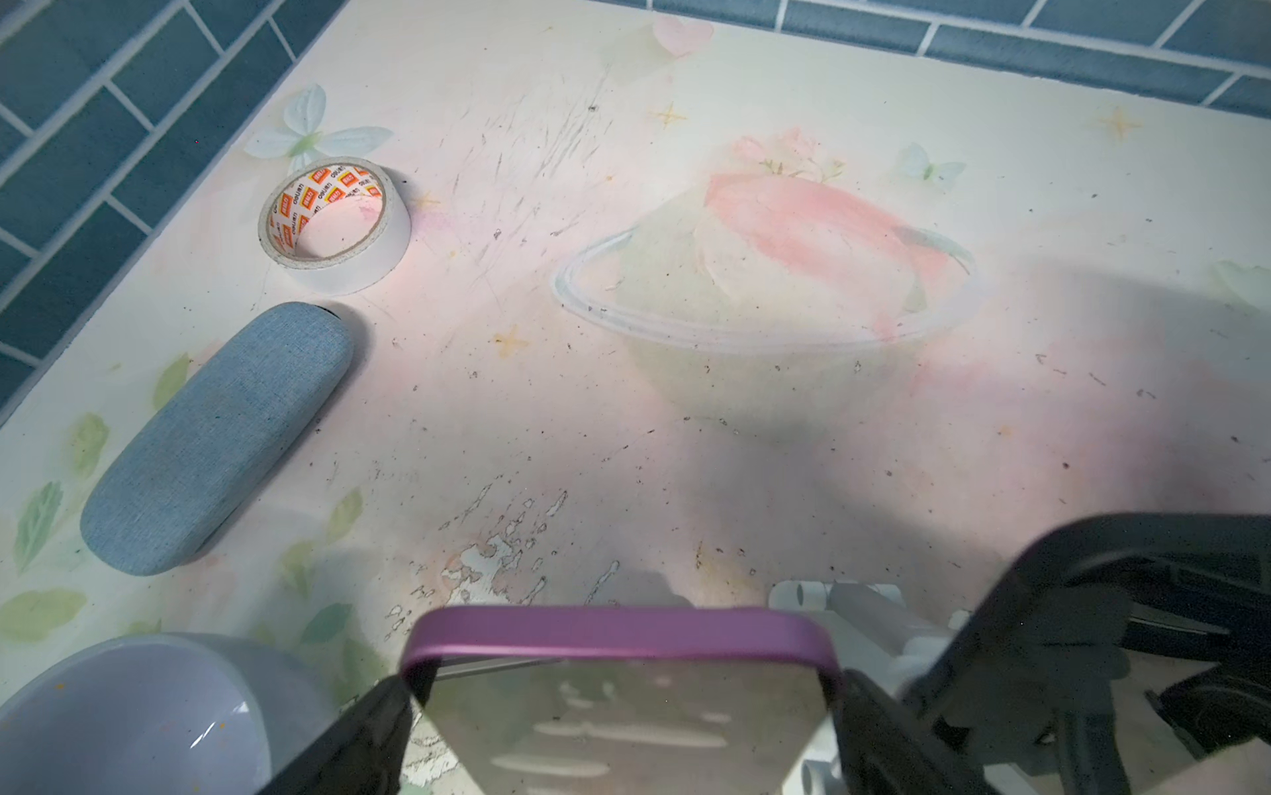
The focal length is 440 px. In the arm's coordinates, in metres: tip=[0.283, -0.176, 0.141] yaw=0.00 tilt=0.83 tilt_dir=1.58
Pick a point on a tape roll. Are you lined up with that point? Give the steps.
Tape roll: pixel (333, 180)
Where the gripper would land, going straight down: (617, 648)
Gap right in the image ~ -0.206 m
Gap up in the image ~ 0.294 m
Image right, in the arm's axes = (cos(yaw), sin(yaw)) = (cos(0.00), sin(0.00)) = (1.000, 0.000)
Image up, in the arm's axes = (-sin(yaw), cos(yaw)) = (0.000, 1.000)
Move = gap right * image right + gap up * image up = -0.206 * (1.000, 0.000) + 0.294 * (0.000, 1.000) = (-0.206, 0.294) m
Goal = tip + move = (0.283, -0.176) + (-0.206, 0.294) = (0.077, 0.118) m
Length of the move = sqrt((-0.206)**2 + 0.294**2) = 0.359 m
Lined up (within 0.02 m)? 0.359 >= 0.02, so no
